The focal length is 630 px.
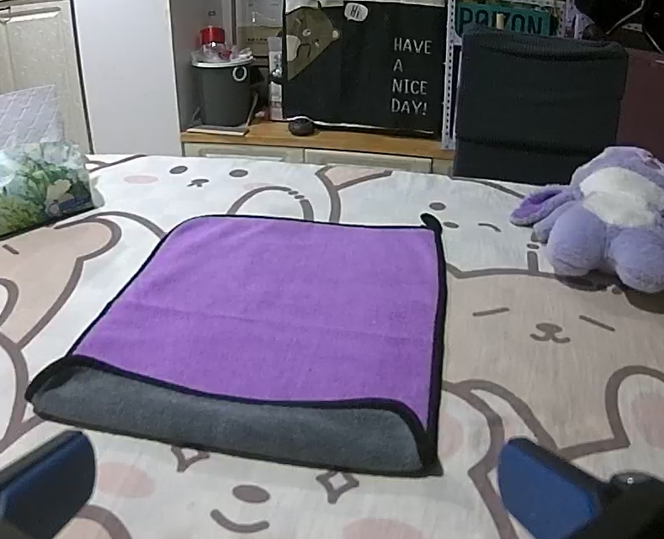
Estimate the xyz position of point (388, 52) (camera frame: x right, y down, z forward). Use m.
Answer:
(0.215, -0.811, 2.241)

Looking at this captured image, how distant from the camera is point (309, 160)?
2.406 meters

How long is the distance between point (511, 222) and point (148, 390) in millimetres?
460

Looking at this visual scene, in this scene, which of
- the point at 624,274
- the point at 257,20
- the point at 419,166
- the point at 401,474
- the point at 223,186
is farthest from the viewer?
the point at 257,20

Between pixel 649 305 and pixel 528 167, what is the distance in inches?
35.12

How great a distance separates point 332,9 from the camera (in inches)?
86.66

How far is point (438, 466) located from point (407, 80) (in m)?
2.070

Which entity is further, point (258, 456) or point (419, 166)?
point (419, 166)

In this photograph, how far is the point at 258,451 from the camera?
1.338 feet

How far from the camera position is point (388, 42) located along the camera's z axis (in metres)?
2.218

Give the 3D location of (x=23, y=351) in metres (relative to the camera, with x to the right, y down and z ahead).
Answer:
(-0.269, 0.071, 0.499)

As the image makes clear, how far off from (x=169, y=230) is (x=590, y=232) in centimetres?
44.7

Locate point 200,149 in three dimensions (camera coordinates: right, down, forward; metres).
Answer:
(-0.532, -0.494, 2.491)

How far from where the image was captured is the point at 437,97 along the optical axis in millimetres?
2286

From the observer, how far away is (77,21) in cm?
227.2

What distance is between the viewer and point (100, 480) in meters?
0.383

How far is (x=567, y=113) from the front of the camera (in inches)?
52.04

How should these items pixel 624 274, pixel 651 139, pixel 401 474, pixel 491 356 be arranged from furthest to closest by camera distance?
pixel 651 139
pixel 624 274
pixel 491 356
pixel 401 474

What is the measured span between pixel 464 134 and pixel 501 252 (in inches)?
31.38

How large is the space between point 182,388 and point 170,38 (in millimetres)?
2117

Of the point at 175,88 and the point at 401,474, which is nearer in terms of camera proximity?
the point at 401,474

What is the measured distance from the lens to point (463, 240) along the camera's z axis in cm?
66.9
